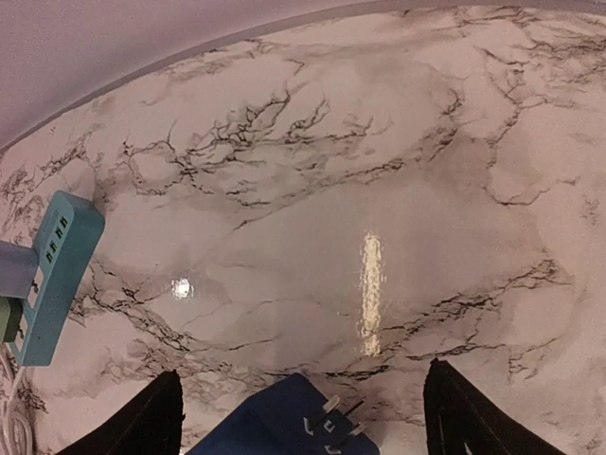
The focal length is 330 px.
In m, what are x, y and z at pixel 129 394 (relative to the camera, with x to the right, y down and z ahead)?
(-0.114, 0.116, 0.184)

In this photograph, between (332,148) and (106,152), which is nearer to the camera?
(332,148)

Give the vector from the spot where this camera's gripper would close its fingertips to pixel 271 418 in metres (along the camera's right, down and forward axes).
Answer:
(-0.009, 0.013, 0.003)

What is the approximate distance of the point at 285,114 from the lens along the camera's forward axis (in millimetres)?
192

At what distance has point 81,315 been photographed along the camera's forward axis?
216 millimetres

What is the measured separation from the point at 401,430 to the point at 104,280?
0.718 feet

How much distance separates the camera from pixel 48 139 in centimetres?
30.6

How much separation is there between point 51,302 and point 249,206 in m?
0.184

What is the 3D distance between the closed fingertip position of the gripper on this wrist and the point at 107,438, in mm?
59

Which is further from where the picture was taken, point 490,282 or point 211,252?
point 211,252

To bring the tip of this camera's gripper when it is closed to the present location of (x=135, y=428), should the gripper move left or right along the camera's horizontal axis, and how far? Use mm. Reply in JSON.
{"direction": "left", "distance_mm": 42}

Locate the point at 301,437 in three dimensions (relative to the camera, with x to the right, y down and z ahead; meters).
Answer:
(0.002, 0.071, 0.094)

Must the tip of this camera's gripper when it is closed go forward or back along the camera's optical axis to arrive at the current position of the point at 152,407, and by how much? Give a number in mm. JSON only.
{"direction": "back", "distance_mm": 18}

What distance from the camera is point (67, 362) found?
21.3cm

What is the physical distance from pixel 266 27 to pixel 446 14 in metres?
0.134

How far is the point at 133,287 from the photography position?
0.662 feet

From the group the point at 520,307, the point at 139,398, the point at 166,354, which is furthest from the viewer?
the point at 166,354

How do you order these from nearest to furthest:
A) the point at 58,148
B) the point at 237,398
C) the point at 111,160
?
the point at 237,398 → the point at 111,160 → the point at 58,148

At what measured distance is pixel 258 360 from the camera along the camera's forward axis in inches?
6.36

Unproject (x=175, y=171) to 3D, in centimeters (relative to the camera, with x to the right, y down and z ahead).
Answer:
(-8.2, -3.7, 21.2)

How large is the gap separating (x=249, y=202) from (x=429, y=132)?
108mm

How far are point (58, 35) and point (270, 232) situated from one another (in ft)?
0.951

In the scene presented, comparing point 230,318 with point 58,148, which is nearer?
point 230,318

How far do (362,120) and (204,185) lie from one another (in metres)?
0.104

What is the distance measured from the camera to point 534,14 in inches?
5.94

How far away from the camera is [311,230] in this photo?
16.9 cm

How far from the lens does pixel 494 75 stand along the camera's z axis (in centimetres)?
15.3
